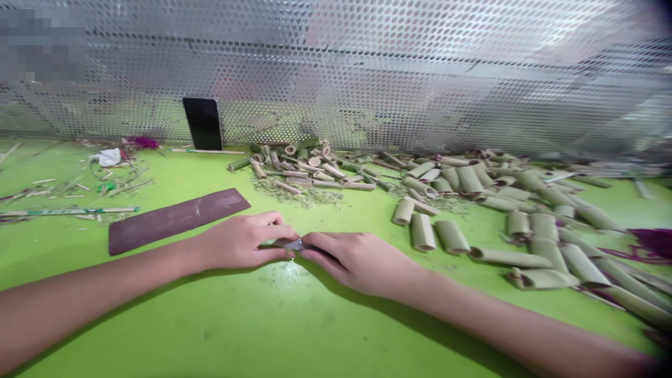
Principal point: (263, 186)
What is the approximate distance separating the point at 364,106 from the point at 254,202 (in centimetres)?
46.6

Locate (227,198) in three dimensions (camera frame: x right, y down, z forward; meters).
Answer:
(-0.071, 0.031, 0.330)

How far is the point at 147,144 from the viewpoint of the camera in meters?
0.447

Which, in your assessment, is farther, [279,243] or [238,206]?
[238,206]

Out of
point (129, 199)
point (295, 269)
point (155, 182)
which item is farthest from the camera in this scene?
point (155, 182)

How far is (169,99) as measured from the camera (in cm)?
60.0

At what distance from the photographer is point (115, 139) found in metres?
0.466

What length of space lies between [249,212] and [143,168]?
0.961ft

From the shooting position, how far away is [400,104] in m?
0.451

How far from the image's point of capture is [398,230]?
0.980ft

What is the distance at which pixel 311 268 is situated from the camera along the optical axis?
0.223 m

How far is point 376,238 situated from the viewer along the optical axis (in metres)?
0.213

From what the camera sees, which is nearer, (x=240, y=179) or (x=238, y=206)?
(x=238, y=206)

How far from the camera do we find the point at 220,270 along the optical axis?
0.222 meters

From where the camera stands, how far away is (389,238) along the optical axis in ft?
0.928

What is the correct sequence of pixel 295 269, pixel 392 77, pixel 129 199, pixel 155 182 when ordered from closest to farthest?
pixel 295 269
pixel 129 199
pixel 155 182
pixel 392 77

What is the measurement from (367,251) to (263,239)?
119mm

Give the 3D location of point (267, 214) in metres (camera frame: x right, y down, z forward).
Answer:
(0.005, 0.053, 0.239)

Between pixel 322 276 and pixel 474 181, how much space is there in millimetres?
438

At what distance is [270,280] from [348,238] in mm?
124

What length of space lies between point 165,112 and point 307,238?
0.783 m

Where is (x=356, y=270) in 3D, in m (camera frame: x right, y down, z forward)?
(0.103, 0.124, 0.183)

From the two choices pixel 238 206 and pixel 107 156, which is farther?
pixel 107 156
